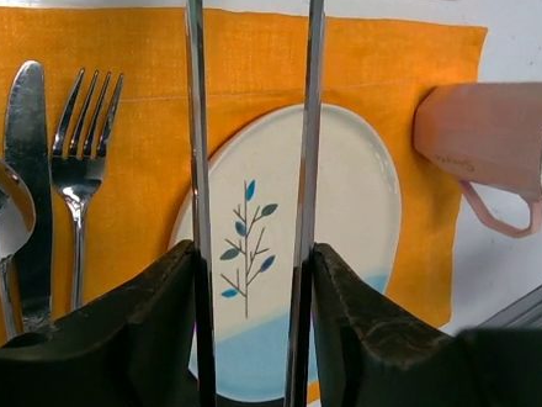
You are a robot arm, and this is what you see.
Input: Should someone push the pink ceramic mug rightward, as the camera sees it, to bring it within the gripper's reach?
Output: No
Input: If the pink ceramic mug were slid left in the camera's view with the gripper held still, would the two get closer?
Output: Yes
